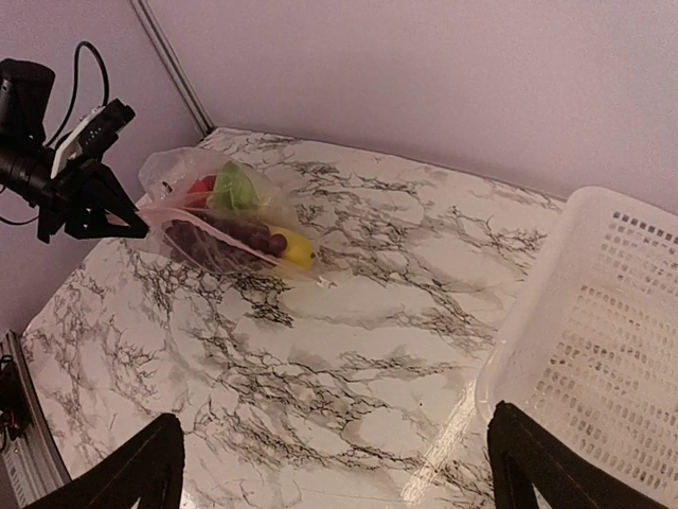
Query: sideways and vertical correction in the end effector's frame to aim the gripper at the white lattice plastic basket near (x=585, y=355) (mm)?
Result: right by 259 / down by 138
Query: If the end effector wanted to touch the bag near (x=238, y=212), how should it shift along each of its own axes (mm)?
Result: left by 109 / down by 58 / forward by 347
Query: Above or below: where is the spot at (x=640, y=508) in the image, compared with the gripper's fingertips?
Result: below
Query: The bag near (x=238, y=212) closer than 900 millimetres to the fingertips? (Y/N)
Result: Y
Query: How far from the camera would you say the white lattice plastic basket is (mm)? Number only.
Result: 298
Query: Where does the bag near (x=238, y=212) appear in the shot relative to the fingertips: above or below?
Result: above
